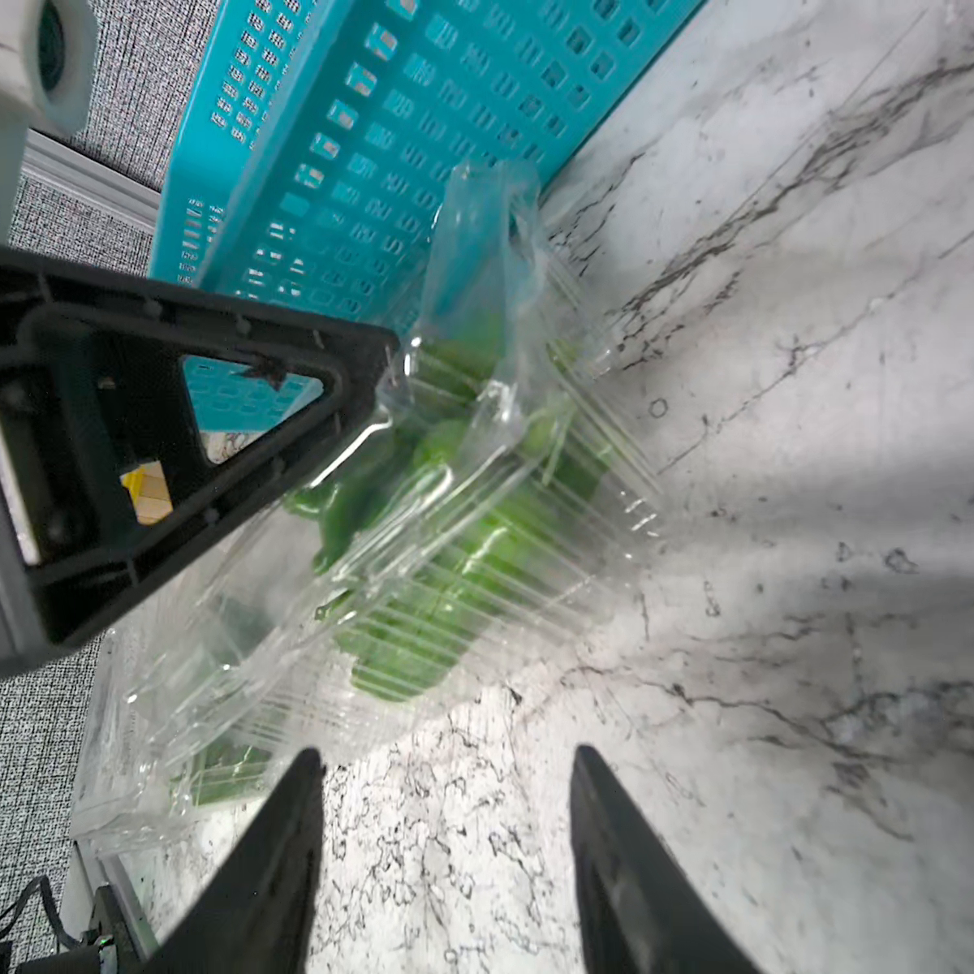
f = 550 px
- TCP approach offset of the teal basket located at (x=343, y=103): 12.8 cm
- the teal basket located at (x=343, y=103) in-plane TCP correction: left: 3.1 cm; up: 10.7 cm
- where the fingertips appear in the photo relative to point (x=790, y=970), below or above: above
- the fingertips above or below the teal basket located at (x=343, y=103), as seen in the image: below
